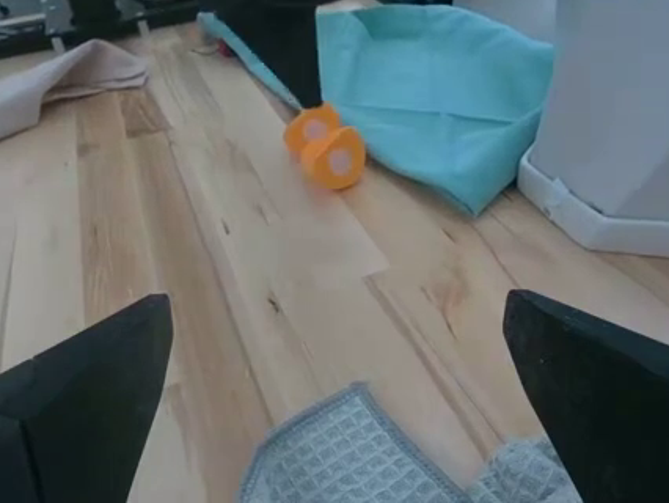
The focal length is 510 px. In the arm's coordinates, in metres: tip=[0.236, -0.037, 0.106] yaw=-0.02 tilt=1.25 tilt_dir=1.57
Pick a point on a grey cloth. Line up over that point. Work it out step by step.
Grey cloth: at (339, 456)
Spot straight below the gripper: below the image
Error right in the image ≈ 0.004 m
Error up in the image ≈ 0.024 m
Image right, in the arm's axes = (cos(yaw), sin(yaw)) = (cos(-0.02), sin(-0.02)) = (1.000, -0.020)
Image up, in the arm's axes = (-sin(yaw), cos(yaw)) = (0.020, 1.000)
Move = error right * image right + error up * image up = 0.004 * (1.000, -0.020) + 0.024 * (0.020, 1.000) = (0.004, 0.024) m
New position = tip + move = (0.236, -0.037) + (0.004, 0.024) = (0.240, -0.013) m
Length of the move = sqrt(0.004^2 + 0.024^2) = 0.024 m
Lined up before the move (within 0.02 m)? 0.024 >= 0.02, so no
